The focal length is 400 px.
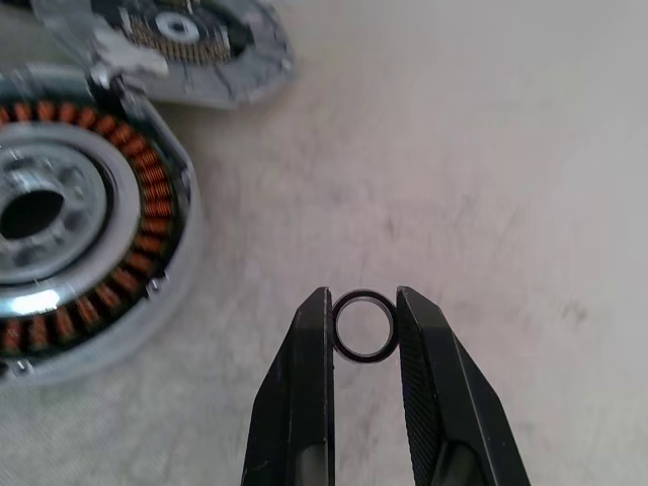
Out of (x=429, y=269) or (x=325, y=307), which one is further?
(x=429, y=269)

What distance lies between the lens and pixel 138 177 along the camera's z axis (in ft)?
0.410

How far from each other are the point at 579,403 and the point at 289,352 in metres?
0.131

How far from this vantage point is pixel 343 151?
0.581 ft

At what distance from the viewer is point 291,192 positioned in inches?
6.39

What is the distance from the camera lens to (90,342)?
0.108 meters

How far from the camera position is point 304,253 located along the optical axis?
15.3cm

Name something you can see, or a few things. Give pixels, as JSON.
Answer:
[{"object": "small black ring", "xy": [362, 326]}]

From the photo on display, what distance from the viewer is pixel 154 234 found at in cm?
12.1

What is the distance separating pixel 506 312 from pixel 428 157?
77 millimetres

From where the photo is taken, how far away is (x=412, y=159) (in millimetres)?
184

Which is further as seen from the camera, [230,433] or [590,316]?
[590,316]

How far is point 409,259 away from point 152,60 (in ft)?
0.398

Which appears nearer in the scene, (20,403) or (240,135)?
(20,403)

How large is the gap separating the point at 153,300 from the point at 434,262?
10.7cm

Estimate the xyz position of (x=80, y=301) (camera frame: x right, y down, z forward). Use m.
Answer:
(-0.065, 0.016, 0.109)

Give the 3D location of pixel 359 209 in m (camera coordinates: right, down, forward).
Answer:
(0.017, -0.013, 0.167)

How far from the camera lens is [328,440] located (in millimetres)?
61
